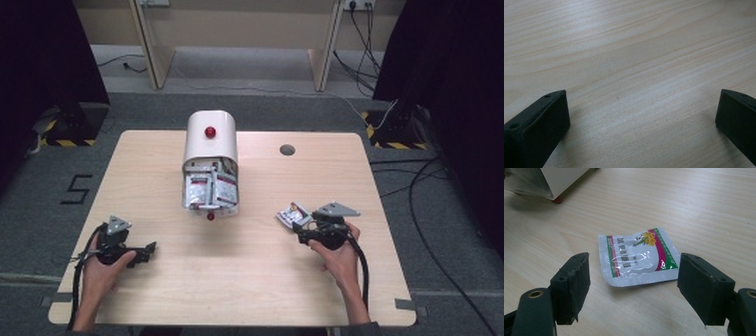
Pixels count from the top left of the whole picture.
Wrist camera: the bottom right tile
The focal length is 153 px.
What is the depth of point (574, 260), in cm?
8.7
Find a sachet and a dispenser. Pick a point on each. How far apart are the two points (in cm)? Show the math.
Sachet: pixel (639, 258), depth ≈ 15.3 cm
Dispenser: pixel (546, 181), depth ≈ 19.6 cm
Offset in the image plane ≈ 15.0 cm
Depth offset = 19.6 - 15.3 = 4.3 cm
Distance = sqrt(offset in the image plane^2 + depth offset^2) = sqrt(15.0^2 + 4.3^2) = 15.6 cm
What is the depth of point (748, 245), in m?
0.160
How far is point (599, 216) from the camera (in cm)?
21.2
